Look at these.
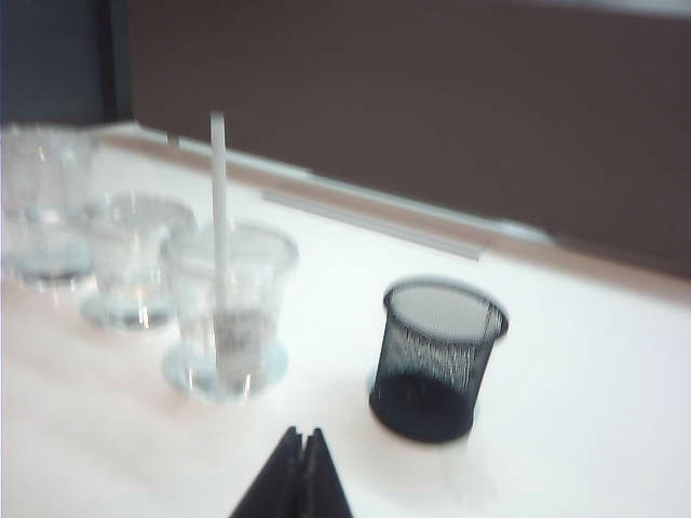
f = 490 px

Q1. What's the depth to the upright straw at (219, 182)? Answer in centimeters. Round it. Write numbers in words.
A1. Thirty-four centimetres

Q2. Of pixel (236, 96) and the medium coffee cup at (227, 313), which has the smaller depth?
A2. The medium coffee cup at (227, 313)

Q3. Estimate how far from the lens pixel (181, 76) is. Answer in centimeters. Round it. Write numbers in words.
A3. Ninety-six centimetres

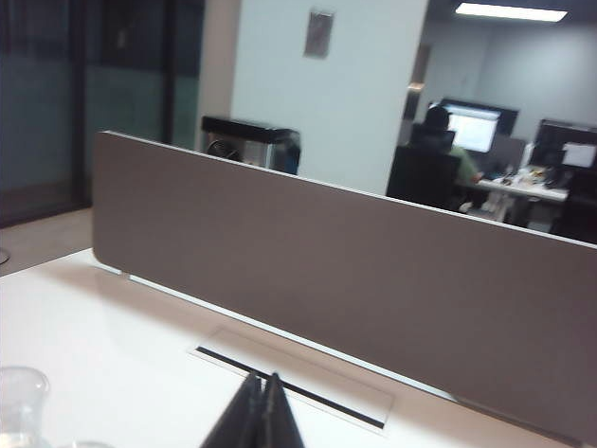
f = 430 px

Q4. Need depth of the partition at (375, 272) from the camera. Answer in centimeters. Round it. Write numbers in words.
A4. Seventy-eight centimetres

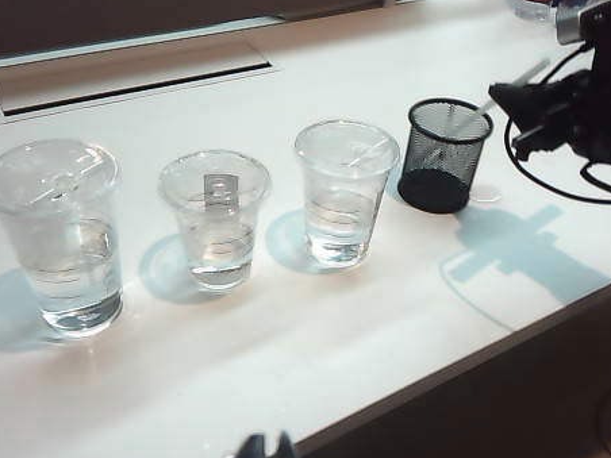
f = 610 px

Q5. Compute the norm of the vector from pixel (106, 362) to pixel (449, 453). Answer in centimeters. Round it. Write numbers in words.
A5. Ninety-nine centimetres

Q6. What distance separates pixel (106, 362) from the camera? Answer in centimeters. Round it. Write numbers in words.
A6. Fifty-one centimetres

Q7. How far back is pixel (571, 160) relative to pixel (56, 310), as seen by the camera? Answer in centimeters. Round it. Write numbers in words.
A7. Twenty-seven centimetres

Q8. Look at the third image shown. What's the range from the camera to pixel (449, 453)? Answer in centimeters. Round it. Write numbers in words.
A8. One hundred thirty centimetres

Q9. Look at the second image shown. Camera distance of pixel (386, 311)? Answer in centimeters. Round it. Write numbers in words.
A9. Eighty centimetres

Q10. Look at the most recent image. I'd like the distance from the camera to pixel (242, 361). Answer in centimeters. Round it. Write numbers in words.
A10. Fifty-two centimetres

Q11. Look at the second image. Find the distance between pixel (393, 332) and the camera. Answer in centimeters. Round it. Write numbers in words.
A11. Eighty centimetres

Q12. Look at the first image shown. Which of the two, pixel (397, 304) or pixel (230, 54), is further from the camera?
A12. Pixel (230, 54)

